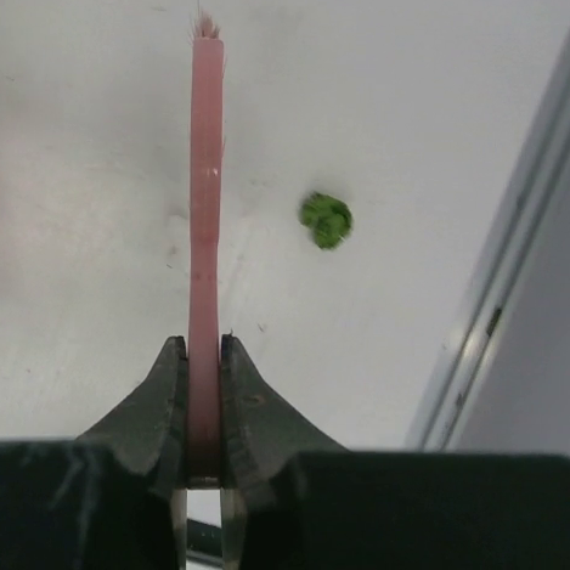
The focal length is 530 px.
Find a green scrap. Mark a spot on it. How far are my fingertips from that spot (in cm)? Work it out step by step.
Where the fingertips would meet: at (206, 346), depth ≈ 14.9 cm
Green scrap: at (326, 219), depth ≈ 36.5 cm
Forward = object depth - fingertip depth = 36.5 - 14.9 = 21.6 cm
Right of the fingertips ≈ 8.1 cm
Down from the fingertips ≈ -6.2 cm
Distance = sqrt(forward^2 + right^2 + down^2) = sqrt(21.6^2 + 8.1^2 + (-6.2)^2) = 23.9 cm
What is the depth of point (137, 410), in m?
0.092
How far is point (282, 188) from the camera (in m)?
0.376
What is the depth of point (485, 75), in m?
0.378
